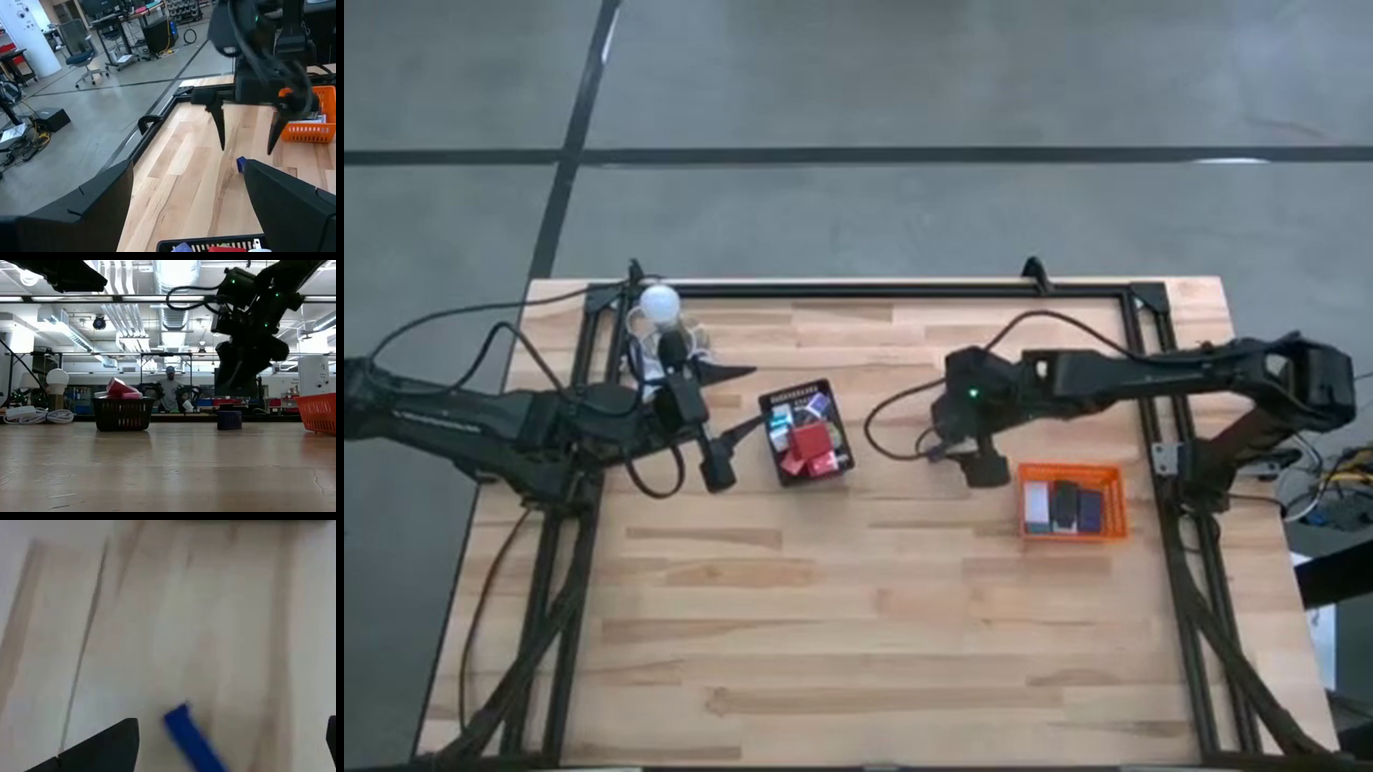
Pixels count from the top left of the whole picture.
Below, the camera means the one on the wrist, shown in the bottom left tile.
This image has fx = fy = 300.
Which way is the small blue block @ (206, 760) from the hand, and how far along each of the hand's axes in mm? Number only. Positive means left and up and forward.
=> [+15, -46, +51]
